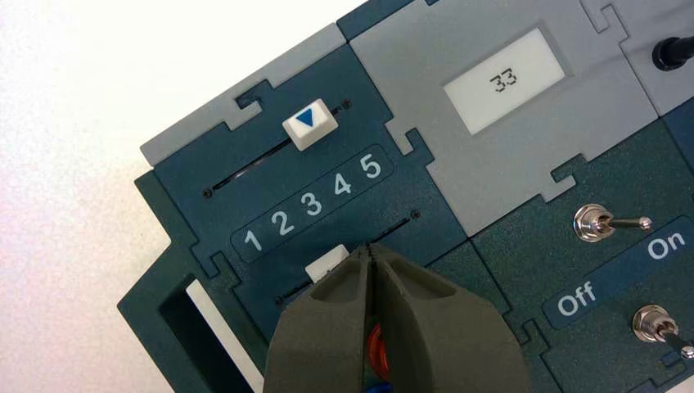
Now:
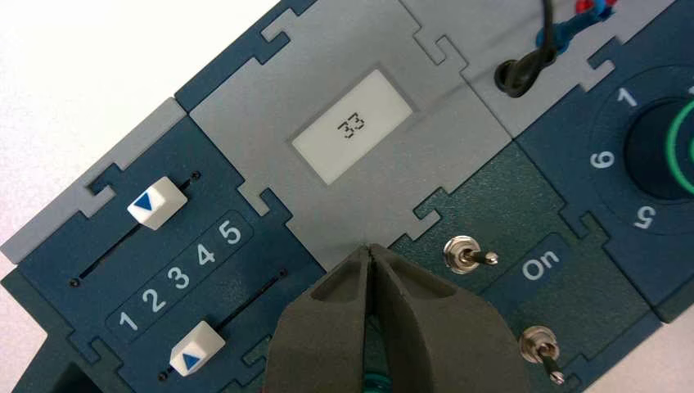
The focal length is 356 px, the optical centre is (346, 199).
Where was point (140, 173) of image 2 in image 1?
[291, 92]
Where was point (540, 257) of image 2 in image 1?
[667, 237]
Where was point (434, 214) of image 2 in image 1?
[570, 179]
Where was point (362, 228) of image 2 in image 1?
[500, 182]
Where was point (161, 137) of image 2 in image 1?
[318, 60]
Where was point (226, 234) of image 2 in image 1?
[366, 167]
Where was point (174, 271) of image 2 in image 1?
[308, 196]
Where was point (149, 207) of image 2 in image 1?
[310, 123]
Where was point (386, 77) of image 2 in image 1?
[545, 37]
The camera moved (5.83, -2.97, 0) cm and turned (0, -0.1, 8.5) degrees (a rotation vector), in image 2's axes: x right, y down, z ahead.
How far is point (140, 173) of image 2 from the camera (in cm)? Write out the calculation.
Same point in image 1: (291, 92)
Lens distortion: small
Without the rotation = (291, 92) rotated by (0, 0.1, -8.5) degrees = (276, 101)
Parallax in x = 276 - 140 = 136 px
Pixels from centre = 276 - 346 = -70 px
Depth = (focal length · move right - pixels from centre · move ahead) / parallax = (356 · 5.83 - (-70) · 0) / 136 = (2075.48 - 0) / 136 = 2075.48 / 136 = 15.3 cm
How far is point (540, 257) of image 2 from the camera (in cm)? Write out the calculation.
Same point in image 1: (667, 237)
Lens distortion: small
Without the rotation = (667, 237) rotated by (0, 0.1, -8.5) degrees = (670, 189)
Parallax in x = 670 - 540 = 130 px
Pixels from centre = 670 - 346 = 324 px
Depth = (focal length · move right - pixels from centre · move ahead) / parallax = (356 · 5.83 - 324 · 0) / 130 = (2075.48 - 0) / 130 = 2075.48 / 130 = 16.0 cm
